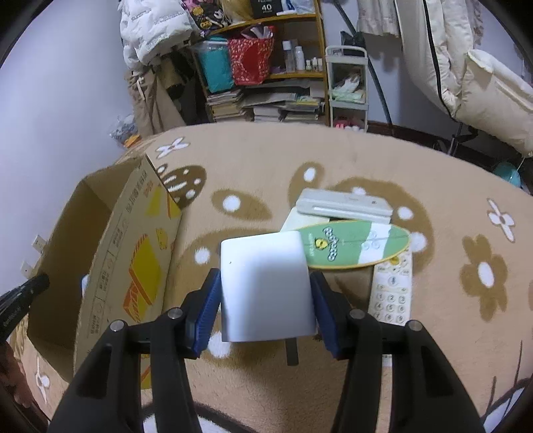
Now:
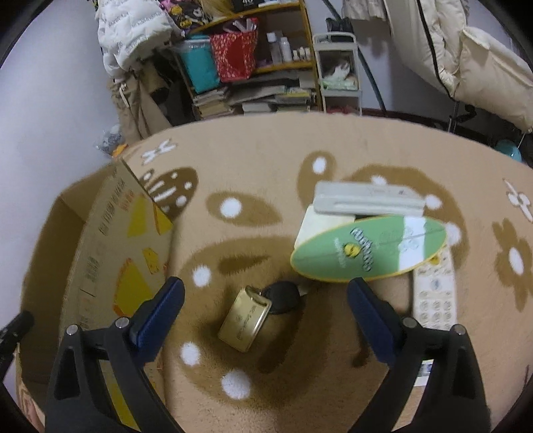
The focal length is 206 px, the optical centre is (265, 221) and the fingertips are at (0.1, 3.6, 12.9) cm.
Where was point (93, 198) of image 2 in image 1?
[123, 184]
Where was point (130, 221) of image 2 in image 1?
[148, 204]
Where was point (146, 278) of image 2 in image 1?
[156, 252]
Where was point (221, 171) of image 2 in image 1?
[227, 172]
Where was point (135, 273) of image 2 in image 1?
[148, 247]
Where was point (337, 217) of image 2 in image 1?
[315, 218]
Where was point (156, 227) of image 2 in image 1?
[168, 212]
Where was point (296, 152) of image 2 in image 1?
[292, 160]
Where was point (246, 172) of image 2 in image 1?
[248, 175]
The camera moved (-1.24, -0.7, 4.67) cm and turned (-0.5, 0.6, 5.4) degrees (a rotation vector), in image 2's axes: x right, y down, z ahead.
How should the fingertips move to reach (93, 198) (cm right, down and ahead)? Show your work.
In image 1: (123, 184)
Lens distortion: too large to triangulate
Depth by eye ≈ 17.8 cm
Right of the camera ≈ -20.2 cm
Down from the camera ≈ -2.7 cm
Offset = (right, down, depth) - fingertips = (-20.2, -2.7, 17.8) - (0.1, 3.6, 12.9) = (-20.3, -6.3, 4.9) cm
Would the fingertips close on that exact spot? no
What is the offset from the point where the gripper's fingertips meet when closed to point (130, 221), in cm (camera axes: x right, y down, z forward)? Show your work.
In image 1: (148, 204)
Lens distortion: too large to triangulate
Depth by eye ≈ 15.4 cm
Right of the camera ≈ -12.0 cm
Down from the camera ≈ 0.0 cm
Offset = (right, down, depth) - fingertips = (-12.0, 0.0, 15.4) - (0.1, 3.6, 12.9) = (-12.1, -3.6, 2.5) cm
Would the fingertips close on that exact spot? no
